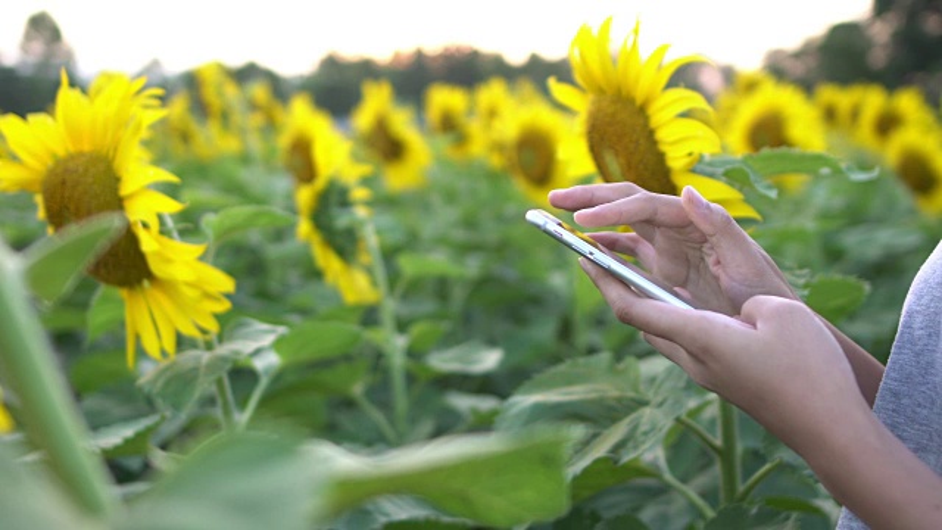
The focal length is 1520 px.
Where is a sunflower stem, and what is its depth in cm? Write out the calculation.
Position in the image: (390, 330)
Edges: (367, 218), (402, 436)
Size in pixels = √((402 - 367)² + (436 - 218)²) = 221 px
Physical size ≈ 27.0 cm
Distance = focal length · physical size / size in pixels = 1520 · 27.0 / 221 = 185.7 cm
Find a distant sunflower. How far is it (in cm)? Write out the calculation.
Position in the image: (642, 118)
Edges: (573, 40), (738, 217)
Size in pixels = √((738 - 573)² + (217 - 40)²) = 242 px
Physical size ≈ 21.8 cm
Distance = focal length · physical size / size in pixels = 1520 · 21.8 / 242 = 136.9 cm
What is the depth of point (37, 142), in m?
1.24
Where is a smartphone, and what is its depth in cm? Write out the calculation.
Position in the image: (605, 258)
Edges: (527, 211), (692, 308)
Size in pixels = √((692 - 527)² + (308 - 211)²) = 191 px
Physical size ≈ 13.4 cm
Distance = focal length · physical size / size in pixels = 1520 · 13.4 / 191 = 106.6 cm
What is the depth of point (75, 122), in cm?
123.9
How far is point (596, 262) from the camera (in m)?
1.07
